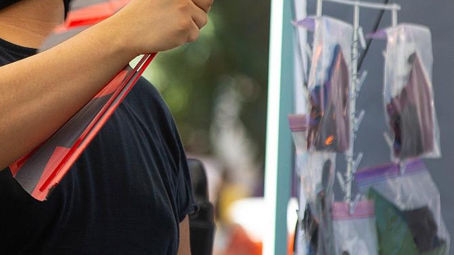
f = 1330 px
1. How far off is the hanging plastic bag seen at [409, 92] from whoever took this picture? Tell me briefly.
5.8 feet.
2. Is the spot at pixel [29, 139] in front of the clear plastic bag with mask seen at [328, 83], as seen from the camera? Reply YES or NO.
YES
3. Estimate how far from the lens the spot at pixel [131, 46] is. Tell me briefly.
Depth: 4.8 feet.
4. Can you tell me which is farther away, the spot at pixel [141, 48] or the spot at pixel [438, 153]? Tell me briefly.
I'd go with the spot at pixel [438, 153].
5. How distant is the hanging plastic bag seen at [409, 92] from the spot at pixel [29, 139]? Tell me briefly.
1.9 feet
